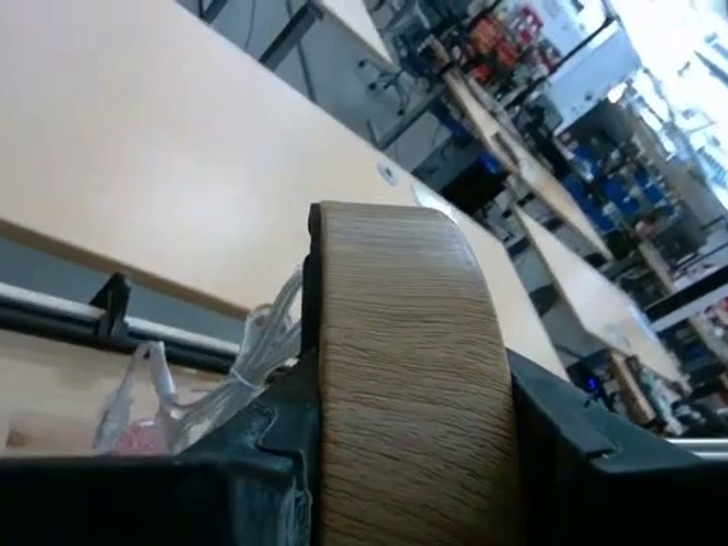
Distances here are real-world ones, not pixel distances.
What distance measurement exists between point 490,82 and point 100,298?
388.2cm

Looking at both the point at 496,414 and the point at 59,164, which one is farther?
the point at 59,164

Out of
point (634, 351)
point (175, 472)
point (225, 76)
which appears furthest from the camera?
point (634, 351)

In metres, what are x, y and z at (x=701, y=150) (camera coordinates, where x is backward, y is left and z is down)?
(-4.417, -3.078, -1.113)

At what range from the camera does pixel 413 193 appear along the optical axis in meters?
1.372

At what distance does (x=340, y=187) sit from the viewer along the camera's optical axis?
40.78 inches

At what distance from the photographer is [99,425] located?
396 mm

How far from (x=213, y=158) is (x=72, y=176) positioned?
0.244 meters

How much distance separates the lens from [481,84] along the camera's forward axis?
150.15 inches

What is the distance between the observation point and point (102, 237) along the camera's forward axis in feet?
1.769

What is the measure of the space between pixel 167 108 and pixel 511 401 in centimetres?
80.3

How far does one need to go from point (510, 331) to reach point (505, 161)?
1.797 metres

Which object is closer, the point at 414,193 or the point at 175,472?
the point at 175,472

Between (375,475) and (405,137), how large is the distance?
3.857m

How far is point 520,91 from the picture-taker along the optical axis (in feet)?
12.744

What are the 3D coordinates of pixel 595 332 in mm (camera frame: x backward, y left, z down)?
(-2124, -1010, 262)

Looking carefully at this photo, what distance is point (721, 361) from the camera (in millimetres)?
3878

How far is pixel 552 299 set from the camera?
2.309 m

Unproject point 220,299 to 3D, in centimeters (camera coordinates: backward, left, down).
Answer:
(-61.3, 17.8, 3.3)

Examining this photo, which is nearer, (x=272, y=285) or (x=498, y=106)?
(x=272, y=285)

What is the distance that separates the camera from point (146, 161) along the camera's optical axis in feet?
2.158

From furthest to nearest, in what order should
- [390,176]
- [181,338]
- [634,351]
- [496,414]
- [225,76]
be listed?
1. [634,351]
2. [390,176]
3. [225,76]
4. [181,338]
5. [496,414]

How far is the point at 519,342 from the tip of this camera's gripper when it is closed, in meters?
1.273

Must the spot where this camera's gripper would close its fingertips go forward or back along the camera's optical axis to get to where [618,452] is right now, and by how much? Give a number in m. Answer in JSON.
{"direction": "back", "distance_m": 0.045}

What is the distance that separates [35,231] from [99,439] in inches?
8.97

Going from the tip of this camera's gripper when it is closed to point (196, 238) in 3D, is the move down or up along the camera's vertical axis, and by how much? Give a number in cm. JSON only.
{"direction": "up", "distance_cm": 6.4}

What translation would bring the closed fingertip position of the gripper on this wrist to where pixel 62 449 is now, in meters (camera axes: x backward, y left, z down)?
(-0.267, 0.243, 0.116)
